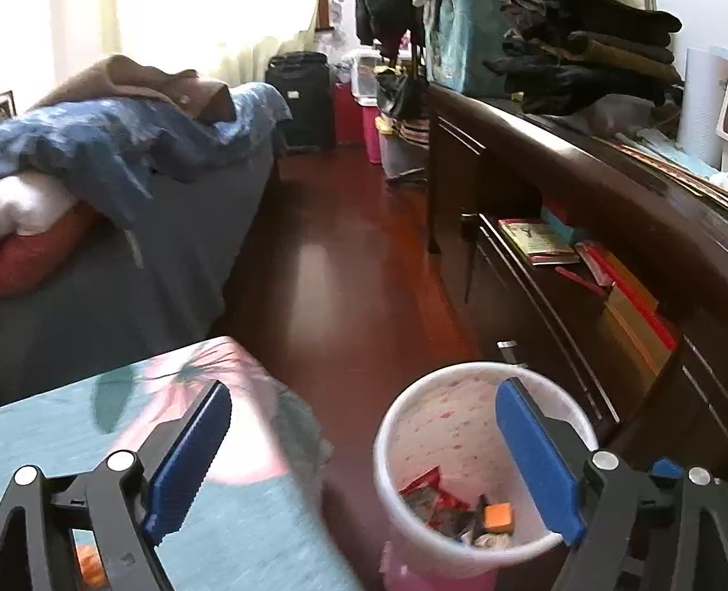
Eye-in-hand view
- Can you tell how far point [253, 553] is from the camera in meters?
- That's 0.172 meters.
- Is the camera more than 0.93 meters away from the orange block at [499, 516]? (yes/no)
- No.
- Could you tell me how far apart the orange block at [499, 516] and point [157, 238] really are in meters?
- About 0.709 meters apart.
- please estimate depth for point [157, 238]
Measure in meters.
- Roughly 0.598 meters from the viewpoint.
- How far does the camera sit from point [269, 342] in meters?
- Its depth is about 1.050 meters.
- Along the viewing direction, how far away is point [664, 206] in meters?
- The camera is 0.272 meters from point [664, 206].
- Can you tell me which is farther away, point [215, 271] or point [547, 427]?
- My answer is point [215, 271].
